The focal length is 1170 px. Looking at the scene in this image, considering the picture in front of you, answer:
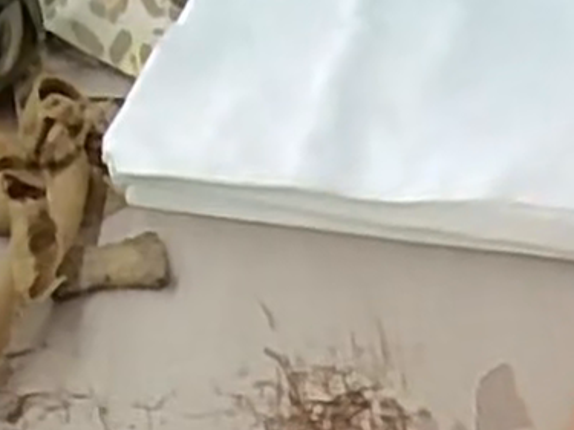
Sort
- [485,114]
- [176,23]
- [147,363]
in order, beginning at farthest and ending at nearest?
[176,23], [485,114], [147,363]

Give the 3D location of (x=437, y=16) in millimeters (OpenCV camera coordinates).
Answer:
(71, -94, 570)

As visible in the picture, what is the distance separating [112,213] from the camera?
0.492m

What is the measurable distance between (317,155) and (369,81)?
0.065 meters

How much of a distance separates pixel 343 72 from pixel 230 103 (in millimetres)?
57

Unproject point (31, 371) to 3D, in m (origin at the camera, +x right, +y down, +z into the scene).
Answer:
(-0.089, 0.055, 0.404)

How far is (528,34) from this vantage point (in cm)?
55.7

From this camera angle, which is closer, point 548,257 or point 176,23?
point 548,257

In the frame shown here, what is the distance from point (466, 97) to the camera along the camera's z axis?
20.18 inches

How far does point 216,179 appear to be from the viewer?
1.514 ft

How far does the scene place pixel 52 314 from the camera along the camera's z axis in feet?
1.388

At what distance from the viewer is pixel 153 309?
435 millimetres

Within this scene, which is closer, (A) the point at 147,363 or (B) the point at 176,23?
(A) the point at 147,363

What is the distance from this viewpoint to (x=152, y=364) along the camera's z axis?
407mm

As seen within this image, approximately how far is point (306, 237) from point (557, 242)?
0.314ft

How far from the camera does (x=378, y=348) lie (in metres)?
0.419

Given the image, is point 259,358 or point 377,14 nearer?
point 259,358

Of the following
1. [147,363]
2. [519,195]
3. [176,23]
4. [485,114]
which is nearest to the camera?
[147,363]

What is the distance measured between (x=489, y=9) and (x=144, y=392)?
27.9 centimetres

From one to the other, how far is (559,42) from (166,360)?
0.251 m

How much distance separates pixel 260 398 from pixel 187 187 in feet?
0.339

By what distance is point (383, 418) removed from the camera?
394 mm

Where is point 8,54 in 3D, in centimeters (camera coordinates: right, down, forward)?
(-12.9, -7.5, 53.8)
